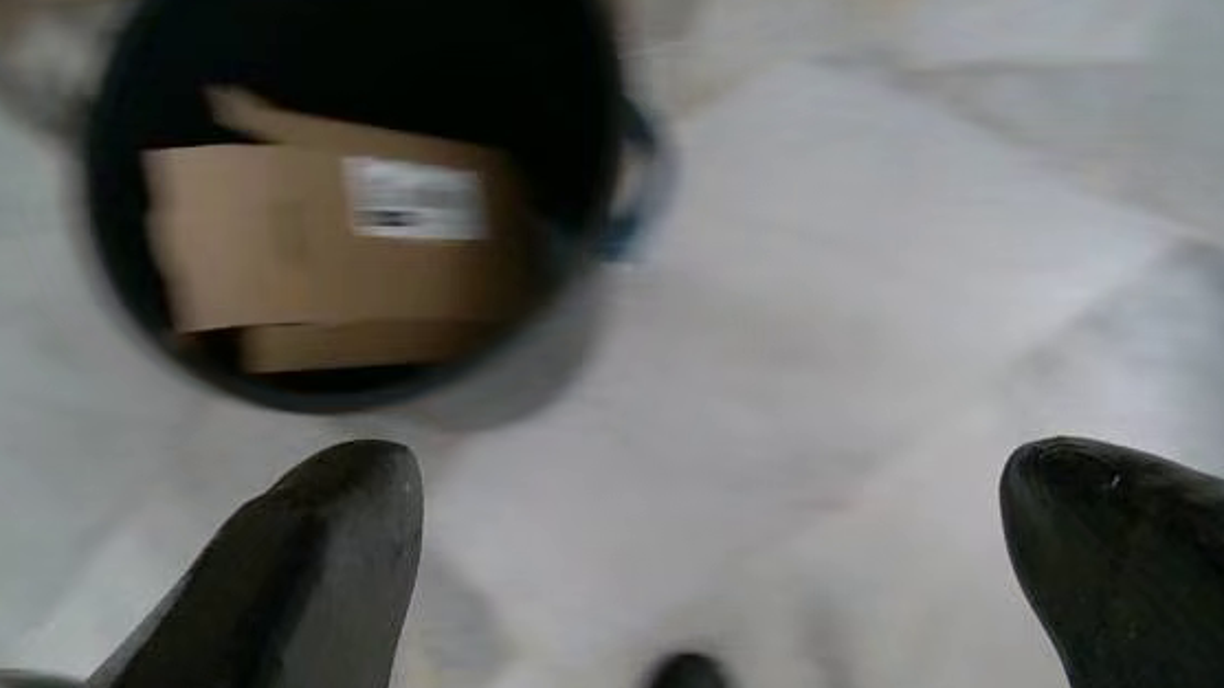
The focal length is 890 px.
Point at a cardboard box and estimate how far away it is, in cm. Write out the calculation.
Pixel: (346, 245)
Edge pixels: (334, 122), (351, 365)
Size in pixels = √((351 - 334)² + (365 - 122)²) = 244 px
Physical size ≈ 15.1 cm
Depth = focal length · physical size / size in pixels = 890 · 15.1 / 244 = 55.1 cm
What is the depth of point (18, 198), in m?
0.83
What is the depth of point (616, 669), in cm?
64.6
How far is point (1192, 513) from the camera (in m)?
0.07
